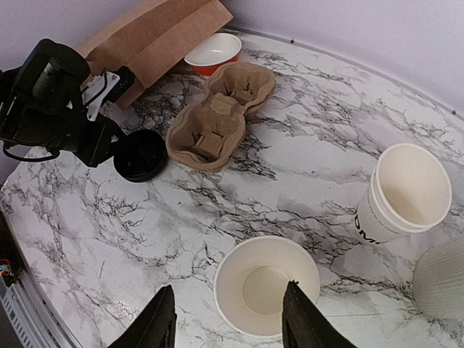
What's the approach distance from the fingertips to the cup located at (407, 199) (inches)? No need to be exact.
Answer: Roughly 5 inches.
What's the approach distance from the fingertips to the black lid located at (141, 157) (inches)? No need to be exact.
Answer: Roughly 12 inches.
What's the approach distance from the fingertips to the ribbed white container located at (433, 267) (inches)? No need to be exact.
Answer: Roughly 3 inches.
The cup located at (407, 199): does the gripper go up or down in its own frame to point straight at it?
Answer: Down.
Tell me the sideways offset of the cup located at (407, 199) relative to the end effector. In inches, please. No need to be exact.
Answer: Right by 8 inches.
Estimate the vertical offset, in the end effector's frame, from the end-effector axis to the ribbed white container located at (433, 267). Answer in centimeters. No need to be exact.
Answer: Down by 10 centimeters.
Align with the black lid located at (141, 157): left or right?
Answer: Left.
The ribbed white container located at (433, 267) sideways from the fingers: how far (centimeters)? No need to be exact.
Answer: Right by 24 centimeters.
